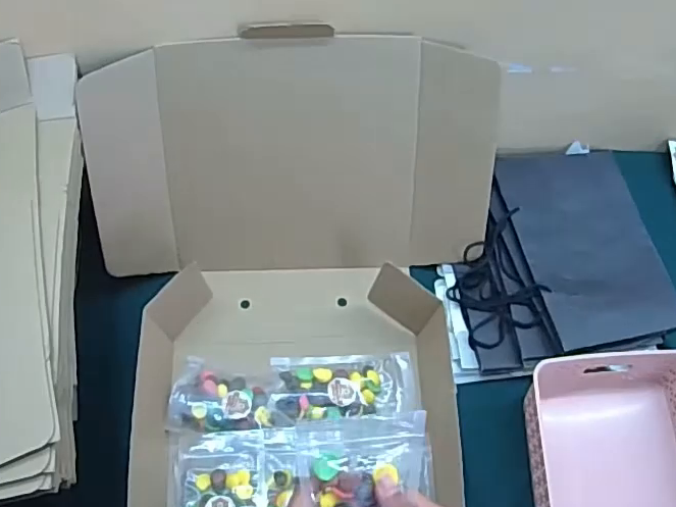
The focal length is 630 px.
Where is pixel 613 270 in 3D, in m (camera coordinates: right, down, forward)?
(0.369, 0.018, 0.782)

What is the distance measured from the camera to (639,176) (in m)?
0.888

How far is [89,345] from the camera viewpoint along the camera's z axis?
72.9cm

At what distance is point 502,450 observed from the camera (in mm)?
714

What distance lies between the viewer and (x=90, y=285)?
2.441 feet

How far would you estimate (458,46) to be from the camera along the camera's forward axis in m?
0.699

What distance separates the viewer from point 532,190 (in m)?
0.834

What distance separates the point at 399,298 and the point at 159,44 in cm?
41.5

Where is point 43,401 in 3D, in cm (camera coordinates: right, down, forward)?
(-23.8, 11.5, 45.4)

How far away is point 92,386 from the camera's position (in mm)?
722

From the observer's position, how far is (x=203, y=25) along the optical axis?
25.18 inches

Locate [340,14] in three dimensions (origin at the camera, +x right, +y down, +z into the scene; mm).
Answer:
(2, -261, 646)

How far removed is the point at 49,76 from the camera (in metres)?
0.627
